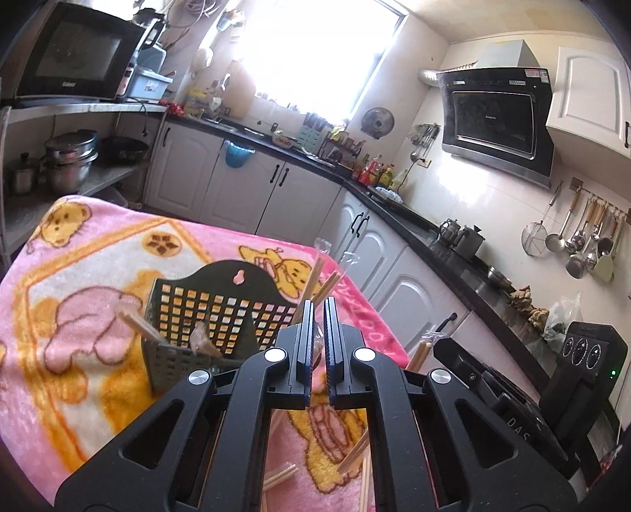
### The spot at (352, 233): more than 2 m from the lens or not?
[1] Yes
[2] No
[2]

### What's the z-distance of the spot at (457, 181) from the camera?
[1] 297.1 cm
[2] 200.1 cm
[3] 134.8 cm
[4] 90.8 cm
[3]

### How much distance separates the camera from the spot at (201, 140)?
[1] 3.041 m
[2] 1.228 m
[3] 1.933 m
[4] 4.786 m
[2]

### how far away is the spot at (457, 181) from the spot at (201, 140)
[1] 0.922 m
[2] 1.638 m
[2]

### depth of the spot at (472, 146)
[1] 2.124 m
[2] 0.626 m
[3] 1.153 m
[3]

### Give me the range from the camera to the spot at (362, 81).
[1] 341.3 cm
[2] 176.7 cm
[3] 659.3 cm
[2]

